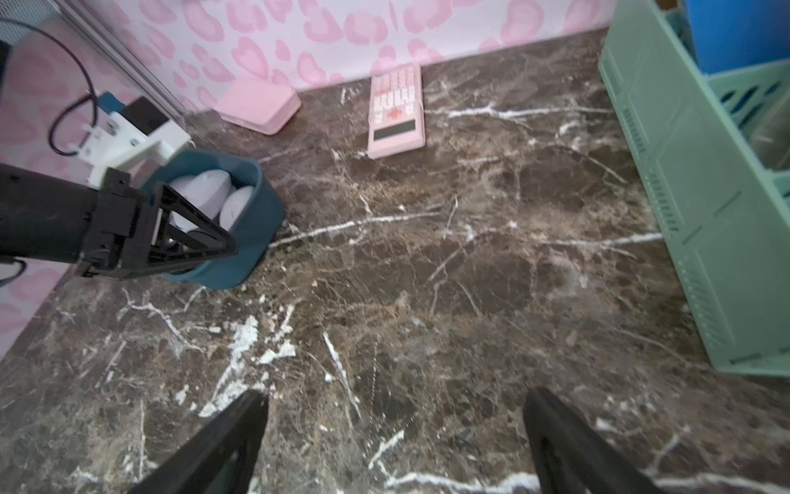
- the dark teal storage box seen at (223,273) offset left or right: Left: 0.200 m.
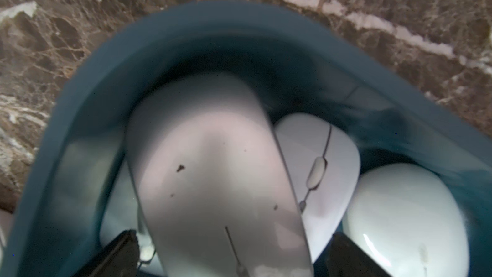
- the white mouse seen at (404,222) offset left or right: Right: 0.088 m.
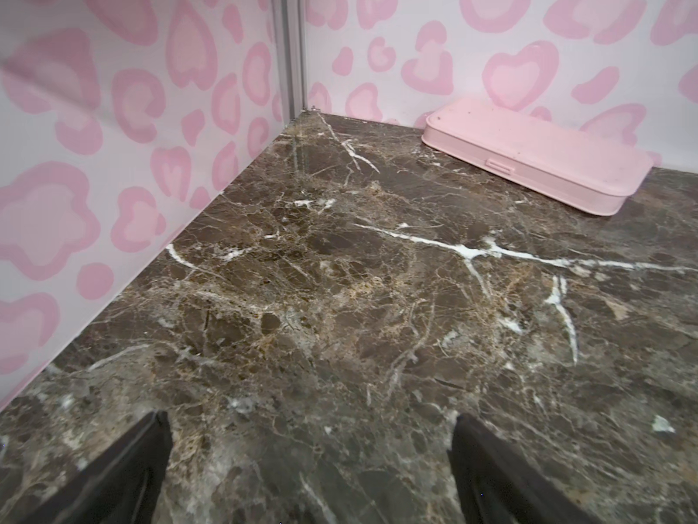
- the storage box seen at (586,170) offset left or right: Right: 0.258 m.
